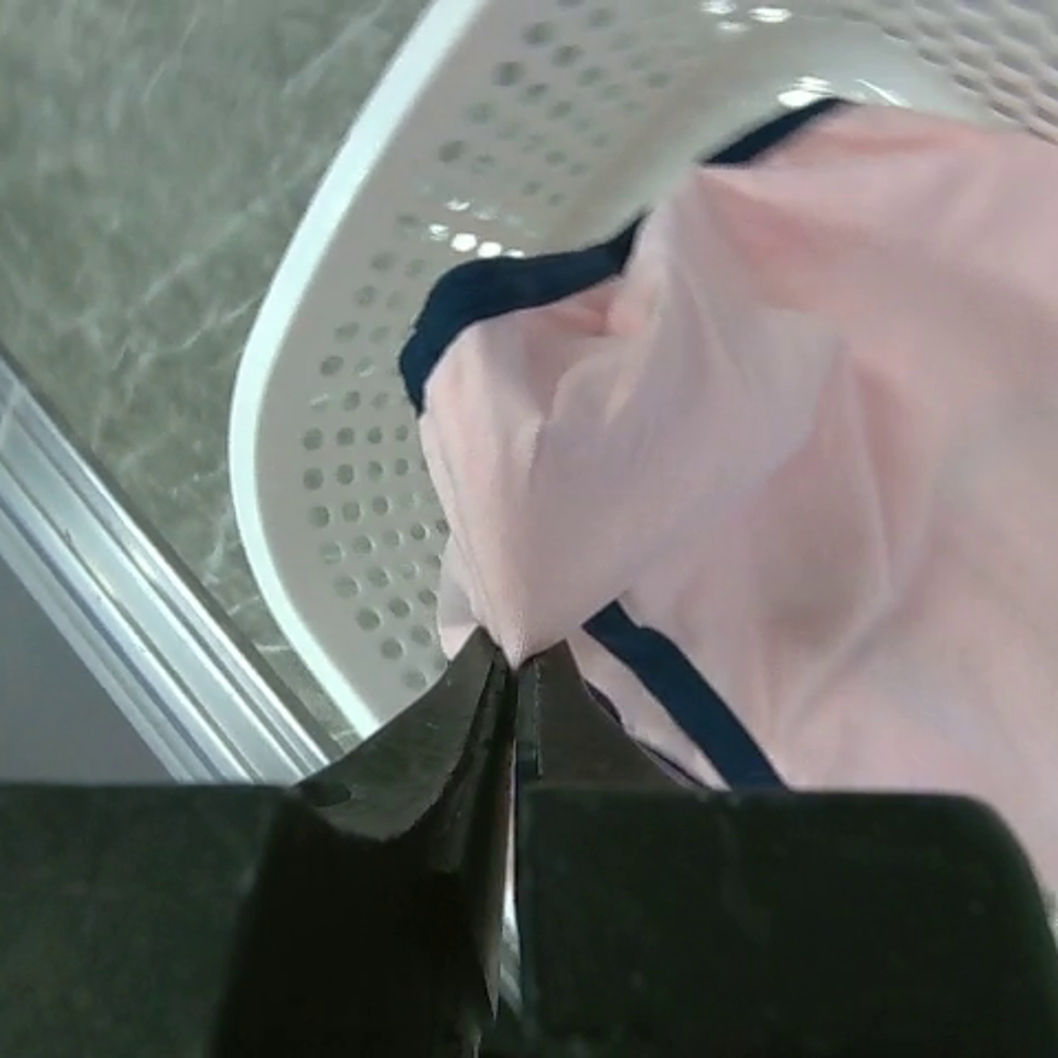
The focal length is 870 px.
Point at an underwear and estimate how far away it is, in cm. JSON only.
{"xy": [757, 441], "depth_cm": 18.3}
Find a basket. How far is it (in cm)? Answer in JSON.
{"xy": [327, 472], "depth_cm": 26.6}
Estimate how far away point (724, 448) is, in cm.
17.4
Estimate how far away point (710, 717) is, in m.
0.255
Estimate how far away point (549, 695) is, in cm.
10.3
